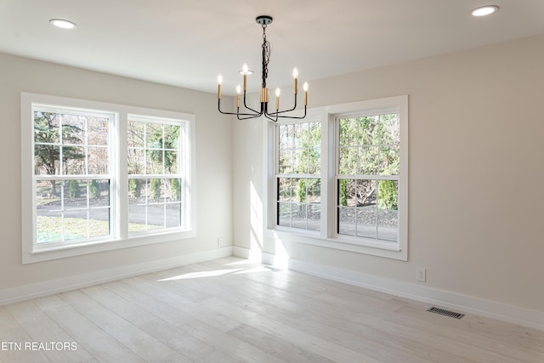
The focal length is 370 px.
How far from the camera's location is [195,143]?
543 cm

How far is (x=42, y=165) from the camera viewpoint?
13.4ft

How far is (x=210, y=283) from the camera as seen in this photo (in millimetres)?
4453

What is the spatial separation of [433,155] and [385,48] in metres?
1.20

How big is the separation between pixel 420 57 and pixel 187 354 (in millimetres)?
3541

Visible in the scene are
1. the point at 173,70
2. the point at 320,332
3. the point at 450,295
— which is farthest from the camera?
the point at 173,70

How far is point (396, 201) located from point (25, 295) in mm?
4147

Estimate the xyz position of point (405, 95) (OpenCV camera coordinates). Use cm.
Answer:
(144, -93, 396)

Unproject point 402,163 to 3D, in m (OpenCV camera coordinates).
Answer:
(1.43, -0.20, 4.00)

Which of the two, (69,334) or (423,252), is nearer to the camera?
(69,334)

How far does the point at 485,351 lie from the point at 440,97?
2.35 metres

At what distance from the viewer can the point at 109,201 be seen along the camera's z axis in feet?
15.2

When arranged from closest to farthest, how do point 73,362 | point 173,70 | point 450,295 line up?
1. point 73,362
2. point 450,295
3. point 173,70

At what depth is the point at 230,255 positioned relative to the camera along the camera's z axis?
5.94m

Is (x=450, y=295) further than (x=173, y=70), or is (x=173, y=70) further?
(x=173, y=70)

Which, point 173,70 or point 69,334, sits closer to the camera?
point 69,334

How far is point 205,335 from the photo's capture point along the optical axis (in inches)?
121

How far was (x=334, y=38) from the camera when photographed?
3250mm

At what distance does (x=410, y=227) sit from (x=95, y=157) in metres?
3.79

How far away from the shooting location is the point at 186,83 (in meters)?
4.99

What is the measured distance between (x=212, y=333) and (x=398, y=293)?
2122 mm

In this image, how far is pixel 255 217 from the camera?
562 cm

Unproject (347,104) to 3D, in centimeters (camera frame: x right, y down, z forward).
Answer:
(91, -93, 443)
